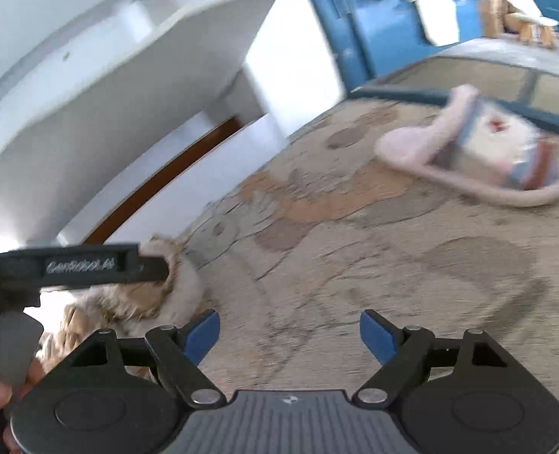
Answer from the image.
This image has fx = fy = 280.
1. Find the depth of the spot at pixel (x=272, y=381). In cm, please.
~22.6 cm.
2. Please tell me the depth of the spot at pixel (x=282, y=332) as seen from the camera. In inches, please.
~10.3 in.
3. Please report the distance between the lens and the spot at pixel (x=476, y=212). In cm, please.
~26.1 cm.
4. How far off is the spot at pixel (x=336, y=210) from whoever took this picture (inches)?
~14.1 in.
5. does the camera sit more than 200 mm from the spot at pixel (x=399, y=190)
Yes.
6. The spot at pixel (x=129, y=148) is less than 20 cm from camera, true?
No.
